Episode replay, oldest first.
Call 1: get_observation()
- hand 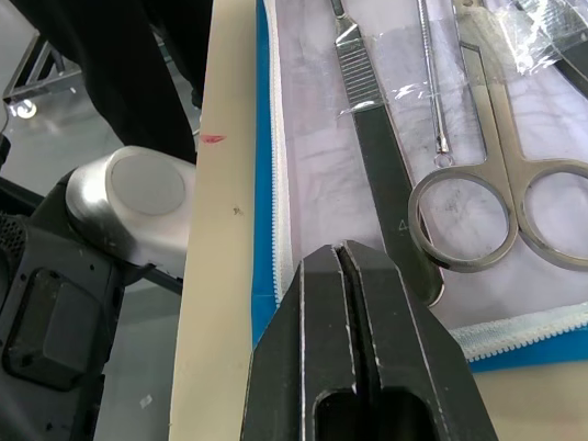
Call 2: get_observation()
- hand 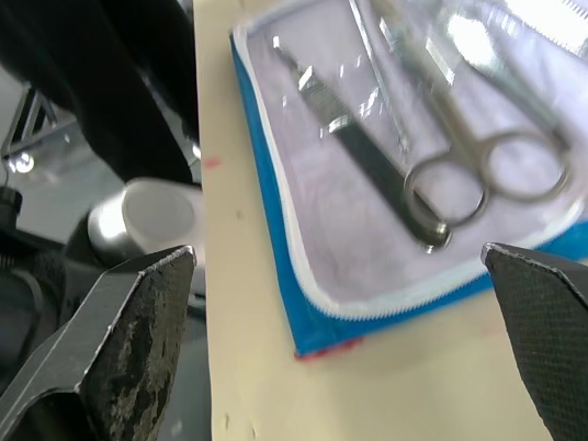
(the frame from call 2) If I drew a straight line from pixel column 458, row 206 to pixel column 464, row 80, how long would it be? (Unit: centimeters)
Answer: about 5.7 cm
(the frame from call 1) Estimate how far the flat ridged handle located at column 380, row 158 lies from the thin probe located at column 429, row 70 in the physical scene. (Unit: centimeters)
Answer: about 3.5 cm
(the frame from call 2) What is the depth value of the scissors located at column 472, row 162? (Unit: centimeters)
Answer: about 13.9 cm
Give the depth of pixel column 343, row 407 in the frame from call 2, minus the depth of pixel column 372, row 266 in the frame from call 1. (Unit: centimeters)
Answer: 3.4 cm
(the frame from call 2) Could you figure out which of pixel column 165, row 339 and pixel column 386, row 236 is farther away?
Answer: pixel column 386, row 236
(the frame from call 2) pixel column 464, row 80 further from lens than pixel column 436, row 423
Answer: yes
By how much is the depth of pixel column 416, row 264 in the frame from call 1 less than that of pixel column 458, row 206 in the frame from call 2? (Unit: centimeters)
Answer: 3.5 cm
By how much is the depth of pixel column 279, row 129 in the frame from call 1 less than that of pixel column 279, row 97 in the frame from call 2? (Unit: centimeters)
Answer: 6.5 cm
